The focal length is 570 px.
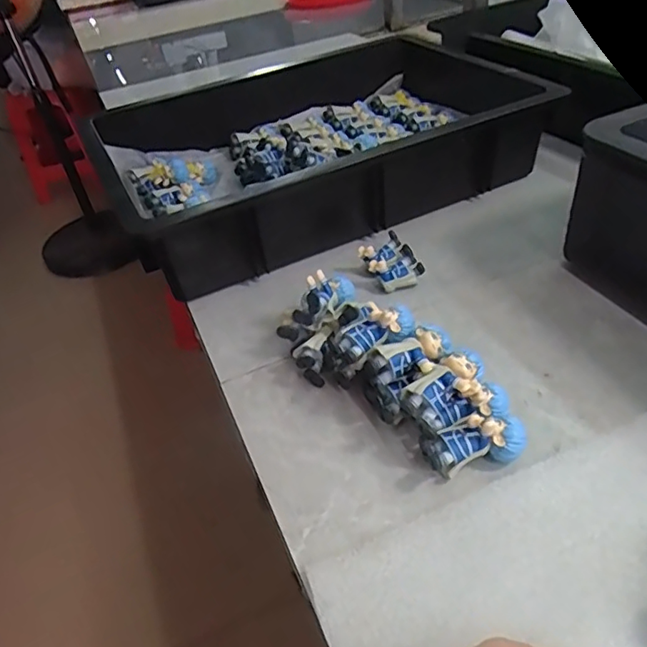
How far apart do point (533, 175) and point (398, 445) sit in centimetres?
41.3

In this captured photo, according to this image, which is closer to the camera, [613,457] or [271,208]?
[613,457]

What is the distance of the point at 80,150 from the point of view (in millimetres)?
2525

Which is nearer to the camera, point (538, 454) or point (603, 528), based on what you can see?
point (603, 528)

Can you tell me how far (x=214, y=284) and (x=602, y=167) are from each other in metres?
0.338

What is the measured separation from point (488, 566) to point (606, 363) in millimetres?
189

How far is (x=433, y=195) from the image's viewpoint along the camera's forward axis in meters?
0.582

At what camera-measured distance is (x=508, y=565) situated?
11.85 inches

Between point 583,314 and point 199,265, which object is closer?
point 583,314

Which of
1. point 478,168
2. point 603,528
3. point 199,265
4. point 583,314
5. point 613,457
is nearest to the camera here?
point 603,528

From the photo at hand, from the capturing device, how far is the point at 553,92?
57.3 centimetres

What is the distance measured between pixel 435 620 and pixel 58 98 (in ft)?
8.818

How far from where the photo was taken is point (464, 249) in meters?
0.543

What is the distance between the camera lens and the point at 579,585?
289mm

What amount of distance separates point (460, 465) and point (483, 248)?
25.9cm

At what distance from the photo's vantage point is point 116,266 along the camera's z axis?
7.081 ft

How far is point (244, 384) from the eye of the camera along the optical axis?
434 mm

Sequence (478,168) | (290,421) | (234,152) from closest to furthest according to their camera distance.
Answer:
(290,421) → (478,168) → (234,152)

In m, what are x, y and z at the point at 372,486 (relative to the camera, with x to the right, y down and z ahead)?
(0.030, 0.101, 0.350)

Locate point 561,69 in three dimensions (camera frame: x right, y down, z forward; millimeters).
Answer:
(264, -281, 627)

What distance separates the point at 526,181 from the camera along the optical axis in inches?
25.06

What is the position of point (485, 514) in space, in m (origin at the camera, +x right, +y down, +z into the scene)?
(0.093, 0.109, 0.324)

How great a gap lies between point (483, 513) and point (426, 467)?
0.046 meters
